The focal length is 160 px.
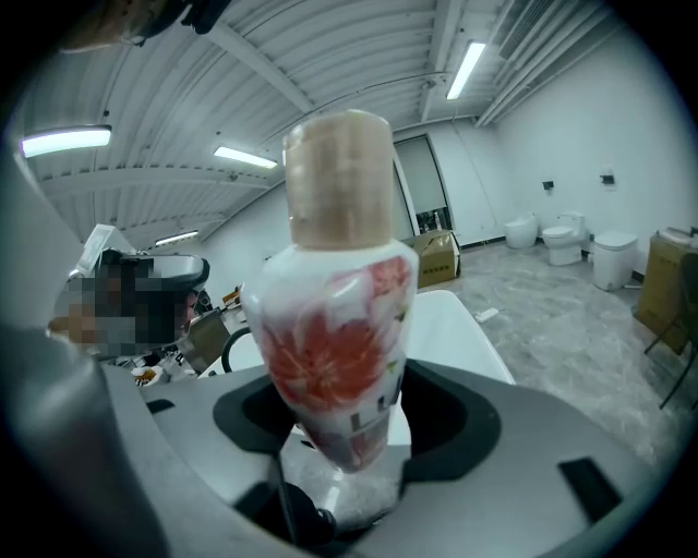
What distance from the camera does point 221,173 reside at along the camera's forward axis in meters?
2.292

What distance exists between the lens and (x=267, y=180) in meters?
3.598

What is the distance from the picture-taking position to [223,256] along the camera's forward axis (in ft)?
16.149

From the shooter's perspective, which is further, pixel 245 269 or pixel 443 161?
pixel 245 269

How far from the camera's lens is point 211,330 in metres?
1.564

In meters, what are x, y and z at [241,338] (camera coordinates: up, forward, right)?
(-0.482, 1.142, -0.890)

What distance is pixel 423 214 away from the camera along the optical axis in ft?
11.331

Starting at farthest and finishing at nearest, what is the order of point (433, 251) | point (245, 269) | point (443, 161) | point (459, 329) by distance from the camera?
1. point (245, 269)
2. point (443, 161)
3. point (433, 251)
4. point (459, 329)

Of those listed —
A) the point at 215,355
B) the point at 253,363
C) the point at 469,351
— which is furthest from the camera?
the point at 215,355

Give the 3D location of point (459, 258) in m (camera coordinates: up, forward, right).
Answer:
(0.278, 2.052, 1.501)

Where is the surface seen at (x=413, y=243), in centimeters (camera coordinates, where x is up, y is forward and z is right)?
(62.0, 276.3, 108.9)

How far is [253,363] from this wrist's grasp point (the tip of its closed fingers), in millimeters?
1364

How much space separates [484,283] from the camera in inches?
70.31

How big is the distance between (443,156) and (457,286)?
117.40 inches

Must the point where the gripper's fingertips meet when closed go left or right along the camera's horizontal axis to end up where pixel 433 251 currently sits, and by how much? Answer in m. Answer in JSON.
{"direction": "right", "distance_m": 1.111}

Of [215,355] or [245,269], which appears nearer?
[215,355]

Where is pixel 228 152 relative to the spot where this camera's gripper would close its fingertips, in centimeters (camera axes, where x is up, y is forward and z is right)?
(174.2, 144.8, -163.5)

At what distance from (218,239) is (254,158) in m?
4.169

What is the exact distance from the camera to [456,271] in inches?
83.84

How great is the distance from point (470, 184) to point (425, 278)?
264.4 cm

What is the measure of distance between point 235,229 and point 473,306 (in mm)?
6131

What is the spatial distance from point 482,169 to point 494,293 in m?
3.049

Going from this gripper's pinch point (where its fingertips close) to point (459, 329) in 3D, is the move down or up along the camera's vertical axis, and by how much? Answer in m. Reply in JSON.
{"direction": "down", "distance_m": 0.181}

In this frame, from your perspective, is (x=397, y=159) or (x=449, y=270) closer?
(x=449, y=270)

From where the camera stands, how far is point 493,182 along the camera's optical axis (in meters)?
2.635

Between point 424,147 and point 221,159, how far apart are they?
4.150 metres

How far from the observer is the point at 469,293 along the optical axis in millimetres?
1727
